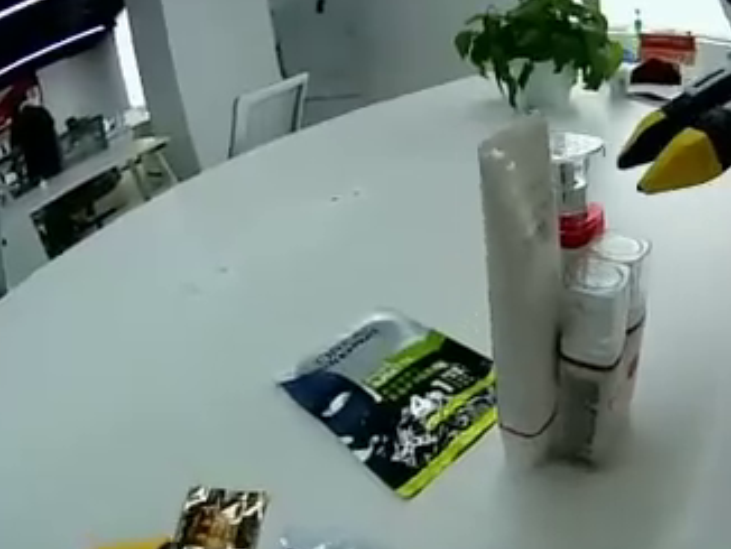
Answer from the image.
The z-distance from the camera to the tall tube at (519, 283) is 17.8 cm.
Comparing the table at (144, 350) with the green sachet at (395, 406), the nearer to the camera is the green sachet.
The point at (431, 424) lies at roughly 28.6 cm from the camera.
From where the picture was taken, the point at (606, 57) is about 88.0 cm away.
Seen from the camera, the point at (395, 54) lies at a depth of 291.6 cm.
